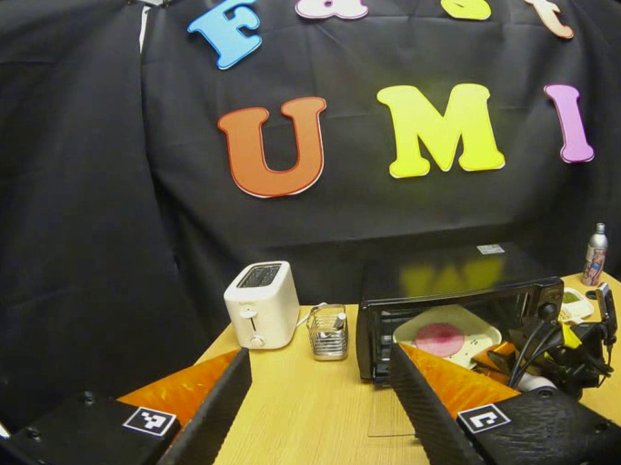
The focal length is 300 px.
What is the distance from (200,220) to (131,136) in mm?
342

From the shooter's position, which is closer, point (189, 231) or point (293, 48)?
point (293, 48)

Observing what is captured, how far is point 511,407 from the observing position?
6.0 cm

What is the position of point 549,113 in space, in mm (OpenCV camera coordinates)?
(701, -397, 567)

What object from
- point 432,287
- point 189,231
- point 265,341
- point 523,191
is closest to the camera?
point 432,287

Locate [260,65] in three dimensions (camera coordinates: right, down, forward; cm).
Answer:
(-14.8, -53.7, 69.2)

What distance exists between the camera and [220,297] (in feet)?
2.850

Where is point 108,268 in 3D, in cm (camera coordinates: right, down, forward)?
(-51.0, 10.4, 60.0)

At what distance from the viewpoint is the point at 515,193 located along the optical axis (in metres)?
0.643

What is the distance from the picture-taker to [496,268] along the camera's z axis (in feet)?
1.296

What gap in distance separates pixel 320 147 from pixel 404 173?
232 millimetres

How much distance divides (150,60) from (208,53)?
0.190m

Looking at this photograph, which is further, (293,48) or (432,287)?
(293,48)

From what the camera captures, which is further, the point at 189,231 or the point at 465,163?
the point at 189,231

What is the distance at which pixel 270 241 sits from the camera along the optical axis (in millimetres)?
789

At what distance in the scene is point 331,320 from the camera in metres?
0.536

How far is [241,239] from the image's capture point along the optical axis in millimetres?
798

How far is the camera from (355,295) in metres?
0.784

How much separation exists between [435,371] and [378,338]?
1.044ft

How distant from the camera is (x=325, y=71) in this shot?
2.216 feet

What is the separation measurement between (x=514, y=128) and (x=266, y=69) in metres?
0.728

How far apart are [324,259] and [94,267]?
606mm

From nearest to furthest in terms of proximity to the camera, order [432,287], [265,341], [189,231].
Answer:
[432,287], [265,341], [189,231]
